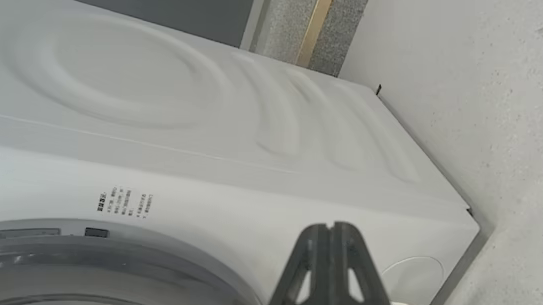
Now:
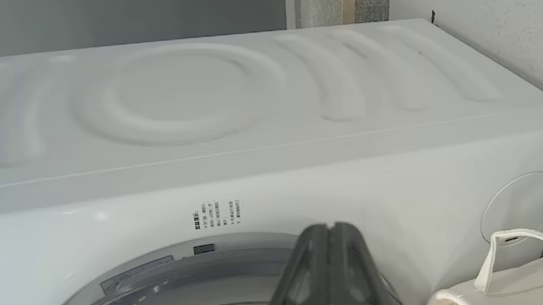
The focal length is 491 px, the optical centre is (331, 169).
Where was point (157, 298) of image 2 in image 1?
[26, 269]
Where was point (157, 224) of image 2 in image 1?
[56, 193]
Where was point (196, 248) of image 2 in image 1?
[88, 229]
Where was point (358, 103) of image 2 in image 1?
[293, 143]
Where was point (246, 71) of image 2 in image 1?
[195, 74]
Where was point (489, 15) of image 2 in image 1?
[427, 106]
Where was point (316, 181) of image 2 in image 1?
[233, 202]
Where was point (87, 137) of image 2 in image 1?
[12, 80]
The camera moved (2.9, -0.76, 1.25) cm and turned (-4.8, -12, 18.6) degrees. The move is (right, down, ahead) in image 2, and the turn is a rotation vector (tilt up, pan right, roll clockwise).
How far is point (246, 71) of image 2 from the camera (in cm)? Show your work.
Match in image 1: (195, 74)
Lens distortion: small
Corrected for the turn = (195, 74) rotated by (4.8, 12, -18.6) degrees = (269, 67)
Disparity in x = 269 - 246 = 23 px
Pixels from centre = 269 - 331 = -62 px
Depth = (focal length · move right - pixels from centre · move ahead) / disparity = (491 · 2.9 - (-62) · 1.25) / 23 = (1423.9 - (-77.5)) / 23 = 1501.4 / 23 = 65.3 cm
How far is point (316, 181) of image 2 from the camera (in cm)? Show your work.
Match in image 1: (233, 202)
Lens distortion: small
Corrected for the turn = (233, 202) rotated by (4.8, 12, -18.6) degrees = (344, 174)
Disparity in x = 344 - 316 = 28 px
Pixels from centre = 344 - 331 = 13 px
Depth = (focal length · move right - pixels from centre · move ahead) / disparity = (491 · 2.9 - 13 · 1.25) / 28 = (1423.9 - 16.25) / 28 = 1407.65 / 28 = 50.3 cm
